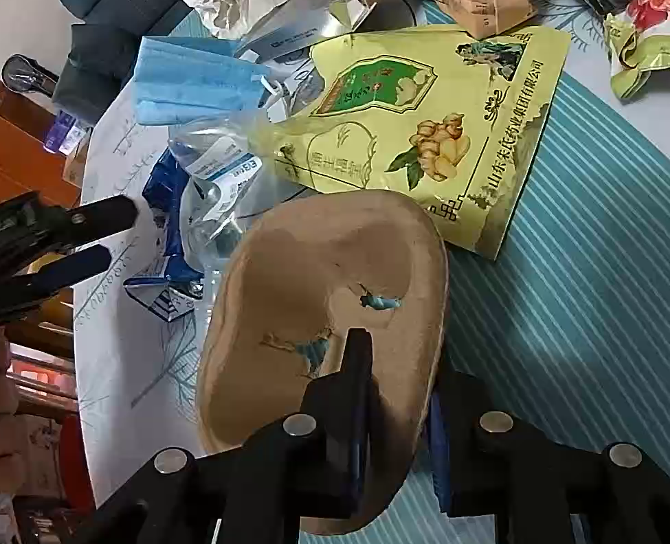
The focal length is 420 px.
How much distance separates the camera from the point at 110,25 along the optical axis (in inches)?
60.23

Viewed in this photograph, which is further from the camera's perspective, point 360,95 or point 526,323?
point 360,95

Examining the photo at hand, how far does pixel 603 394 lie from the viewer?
108 millimetres

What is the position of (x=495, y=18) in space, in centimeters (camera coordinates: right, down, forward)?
(6.6, -10.9, 14.8)

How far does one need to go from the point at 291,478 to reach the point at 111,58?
193.4cm

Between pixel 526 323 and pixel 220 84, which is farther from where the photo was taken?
pixel 220 84

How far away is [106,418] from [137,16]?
6.398ft

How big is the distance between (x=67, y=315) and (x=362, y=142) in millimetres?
1614

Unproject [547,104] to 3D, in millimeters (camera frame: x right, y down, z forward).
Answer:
(84, -66, 143)

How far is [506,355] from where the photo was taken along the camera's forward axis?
0.130 metres

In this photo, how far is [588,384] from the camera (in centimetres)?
11.1

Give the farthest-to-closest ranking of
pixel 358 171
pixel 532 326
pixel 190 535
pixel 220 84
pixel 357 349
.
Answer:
pixel 220 84
pixel 358 171
pixel 532 326
pixel 357 349
pixel 190 535

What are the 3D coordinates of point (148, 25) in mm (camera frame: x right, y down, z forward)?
(-910, -1104, 1583)

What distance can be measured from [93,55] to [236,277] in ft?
6.110

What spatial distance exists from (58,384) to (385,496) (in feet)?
6.950

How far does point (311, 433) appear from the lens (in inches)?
3.03

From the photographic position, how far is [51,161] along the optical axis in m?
1.977

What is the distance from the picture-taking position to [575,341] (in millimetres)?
118

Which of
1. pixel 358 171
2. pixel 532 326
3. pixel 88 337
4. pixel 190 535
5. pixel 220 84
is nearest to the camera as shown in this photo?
pixel 190 535

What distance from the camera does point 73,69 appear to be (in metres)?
1.378

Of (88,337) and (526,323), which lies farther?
(88,337)

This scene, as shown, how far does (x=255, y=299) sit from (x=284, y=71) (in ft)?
0.511

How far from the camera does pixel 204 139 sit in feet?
0.649
